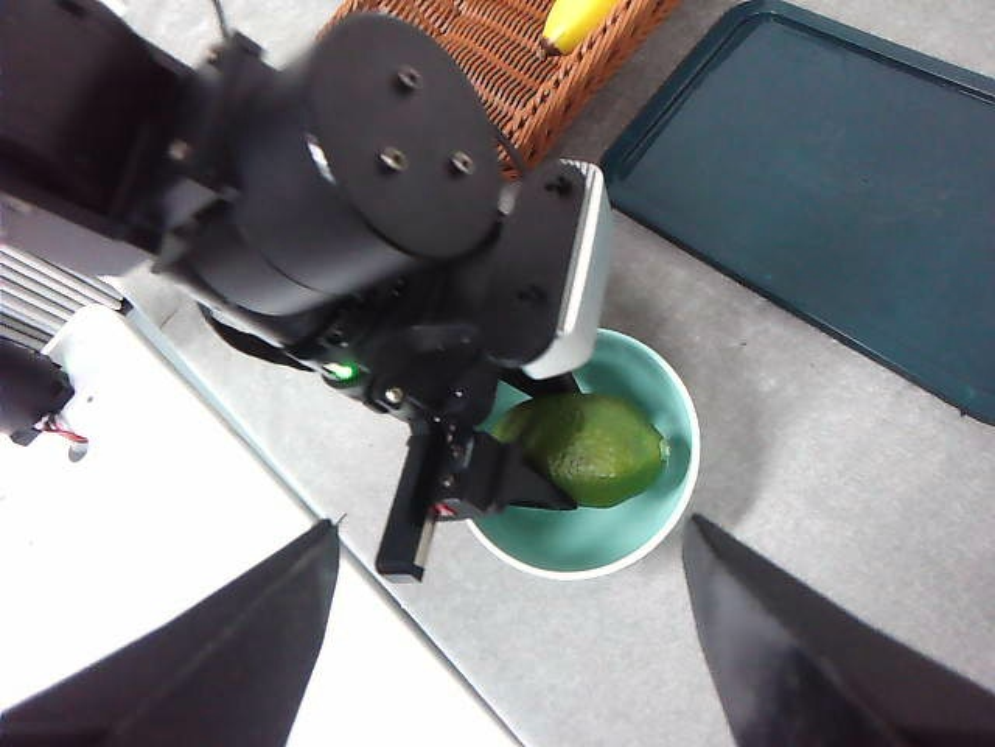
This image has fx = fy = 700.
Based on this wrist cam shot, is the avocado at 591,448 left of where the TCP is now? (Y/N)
N
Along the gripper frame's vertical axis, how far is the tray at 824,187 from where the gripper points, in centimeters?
2.6 up
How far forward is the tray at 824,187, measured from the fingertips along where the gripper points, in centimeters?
29.1
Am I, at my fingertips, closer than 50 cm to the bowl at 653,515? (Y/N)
Y
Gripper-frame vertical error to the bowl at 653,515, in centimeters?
10.7 down
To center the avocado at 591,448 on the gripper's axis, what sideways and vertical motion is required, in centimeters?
3.5 to the right; 6.8 down
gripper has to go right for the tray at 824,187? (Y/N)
Y
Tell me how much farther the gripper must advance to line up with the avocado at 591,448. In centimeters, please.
16.5
